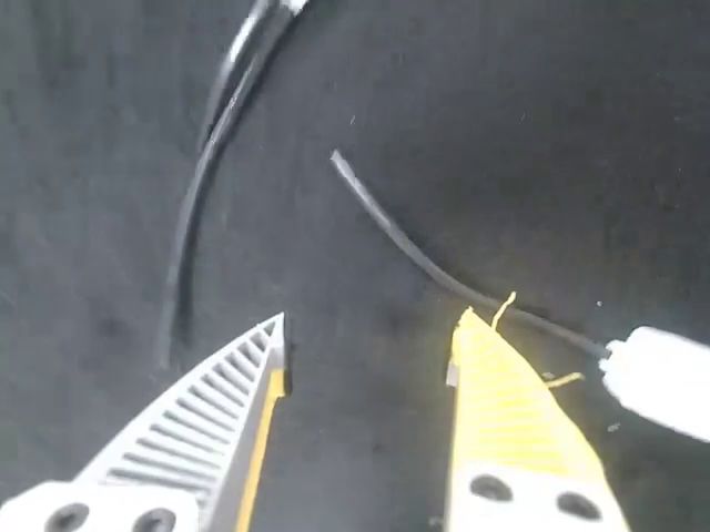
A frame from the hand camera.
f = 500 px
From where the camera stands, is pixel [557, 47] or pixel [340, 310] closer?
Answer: Of pixel [557, 47] and pixel [340, 310], the camera is closer to pixel [557, 47].
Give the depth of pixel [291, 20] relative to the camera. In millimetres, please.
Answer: The depth of pixel [291, 20] is 148 millimetres.
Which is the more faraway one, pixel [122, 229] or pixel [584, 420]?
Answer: In terms of distance to the camera, between pixel [122, 229] and pixel [584, 420] the larger belongs to pixel [584, 420].
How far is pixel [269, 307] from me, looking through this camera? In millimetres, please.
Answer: The distance between the lens and pixel [269, 307] is 180 millimetres.
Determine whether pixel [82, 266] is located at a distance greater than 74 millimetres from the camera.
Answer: yep
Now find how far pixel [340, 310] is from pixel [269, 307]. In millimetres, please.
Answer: The vector from pixel [269, 307] to pixel [340, 310] has a length of 25 millimetres.
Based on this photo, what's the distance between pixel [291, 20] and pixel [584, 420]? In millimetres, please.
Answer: The distance separating pixel [291, 20] and pixel [584, 420] is roughly 186 millimetres.
